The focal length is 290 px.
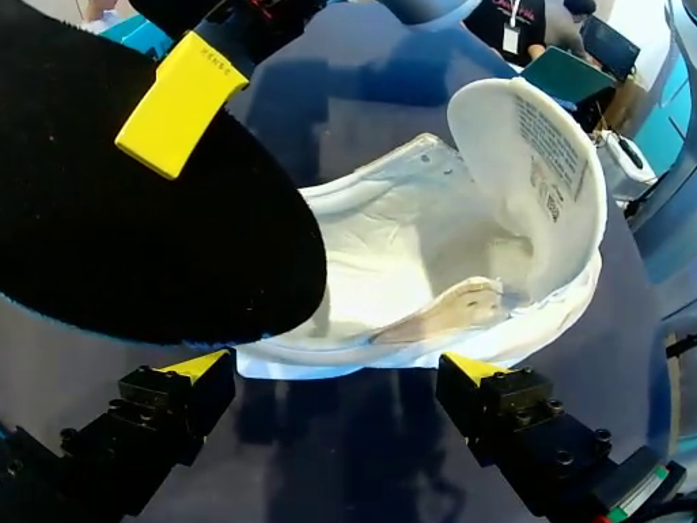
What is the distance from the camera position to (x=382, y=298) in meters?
0.175

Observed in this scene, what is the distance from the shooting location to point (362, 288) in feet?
0.571

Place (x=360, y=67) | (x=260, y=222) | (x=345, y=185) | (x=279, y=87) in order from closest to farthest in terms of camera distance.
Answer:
(x=260, y=222) → (x=345, y=185) → (x=279, y=87) → (x=360, y=67)

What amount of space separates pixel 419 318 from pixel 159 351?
194mm

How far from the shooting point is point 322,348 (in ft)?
0.352

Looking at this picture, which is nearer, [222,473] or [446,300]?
[446,300]

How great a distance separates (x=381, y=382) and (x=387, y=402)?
1.5 centimetres

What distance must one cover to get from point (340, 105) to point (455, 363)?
316 millimetres

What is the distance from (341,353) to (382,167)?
0.084m

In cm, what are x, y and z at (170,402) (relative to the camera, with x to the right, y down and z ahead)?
(-4.4, 3.7, 5.6)

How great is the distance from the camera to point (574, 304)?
0.149m

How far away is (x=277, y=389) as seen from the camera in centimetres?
17.5

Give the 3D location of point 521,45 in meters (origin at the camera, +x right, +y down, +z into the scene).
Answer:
(0.747, -0.892, 0.786)

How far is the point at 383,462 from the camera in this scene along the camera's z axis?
15.5 centimetres

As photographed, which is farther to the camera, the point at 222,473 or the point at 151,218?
the point at 222,473

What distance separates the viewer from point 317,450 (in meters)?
0.158

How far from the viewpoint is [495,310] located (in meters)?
0.100

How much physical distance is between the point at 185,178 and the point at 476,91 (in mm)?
96

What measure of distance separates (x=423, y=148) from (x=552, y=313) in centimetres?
13.2

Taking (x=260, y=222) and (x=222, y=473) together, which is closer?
(x=260, y=222)

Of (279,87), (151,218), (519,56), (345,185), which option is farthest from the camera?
(519,56)

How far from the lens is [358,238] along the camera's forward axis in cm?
16.6

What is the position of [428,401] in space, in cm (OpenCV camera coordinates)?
(5.5, 9.6, 17.4)
